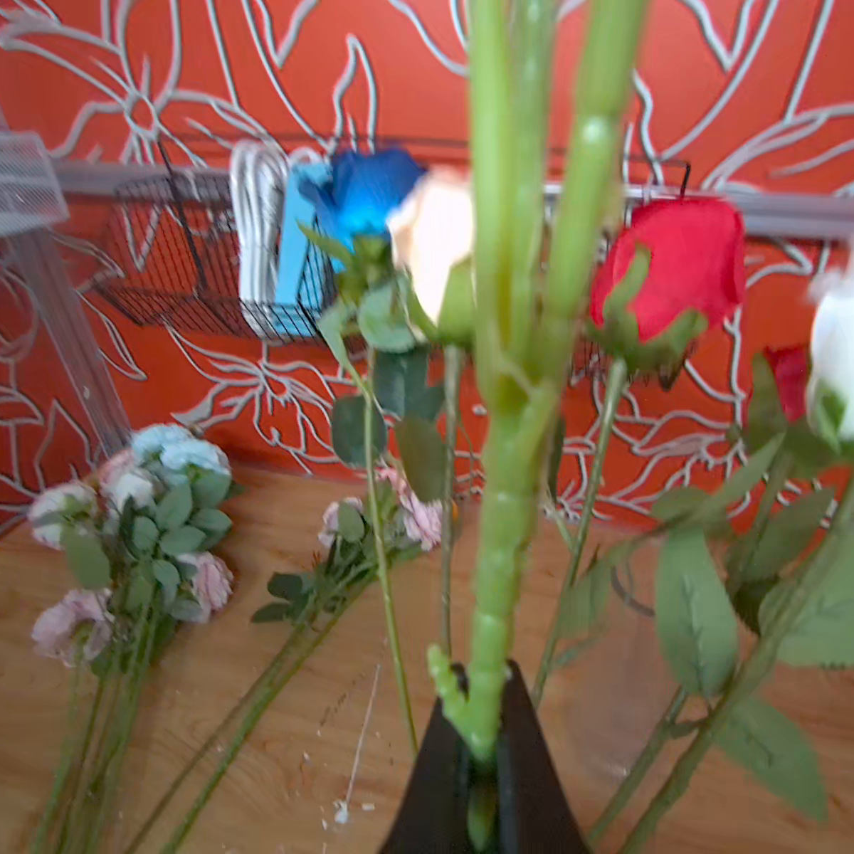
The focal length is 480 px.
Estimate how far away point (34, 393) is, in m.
0.697
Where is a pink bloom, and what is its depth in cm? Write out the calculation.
Position in the image: (78, 612)
Endpoints: (71, 591), (72, 665)
Size in the image = √((72 - 71)² + (665 - 591)²) = 74 px
Actual size ≈ 7.3 cm
Distance from the camera = focal length × actual size / size in the image = 480 × 7.3 / 74 = 47.4 cm
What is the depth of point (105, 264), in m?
0.665
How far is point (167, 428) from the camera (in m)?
0.623
